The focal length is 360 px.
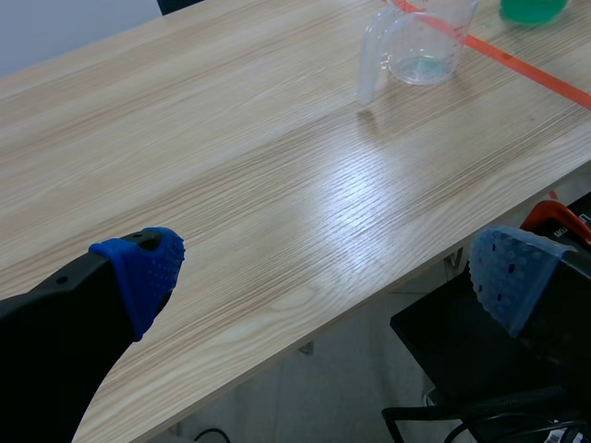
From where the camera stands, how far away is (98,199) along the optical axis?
1.215ft

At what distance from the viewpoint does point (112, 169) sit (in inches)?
15.51

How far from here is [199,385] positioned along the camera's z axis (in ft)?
0.83

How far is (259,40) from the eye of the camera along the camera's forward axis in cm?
51.4

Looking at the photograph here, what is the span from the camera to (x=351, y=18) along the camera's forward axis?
516mm

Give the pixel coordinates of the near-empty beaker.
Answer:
[420,47]

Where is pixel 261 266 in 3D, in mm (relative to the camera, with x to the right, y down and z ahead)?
(-30, 31, 302)

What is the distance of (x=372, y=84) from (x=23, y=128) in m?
0.44

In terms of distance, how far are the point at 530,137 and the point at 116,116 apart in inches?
18.30

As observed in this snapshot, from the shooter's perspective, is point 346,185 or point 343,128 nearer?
point 346,185

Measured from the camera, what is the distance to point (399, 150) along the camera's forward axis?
35.7cm

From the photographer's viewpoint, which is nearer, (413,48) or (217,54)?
(413,48)

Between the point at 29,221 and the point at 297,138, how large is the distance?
287 mm

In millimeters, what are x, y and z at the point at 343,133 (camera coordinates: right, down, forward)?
(48, -100, 381)

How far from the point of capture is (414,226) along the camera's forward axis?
306mm

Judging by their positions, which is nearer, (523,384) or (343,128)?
(343,128)

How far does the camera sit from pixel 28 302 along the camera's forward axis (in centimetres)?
6.5

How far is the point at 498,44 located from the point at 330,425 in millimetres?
867
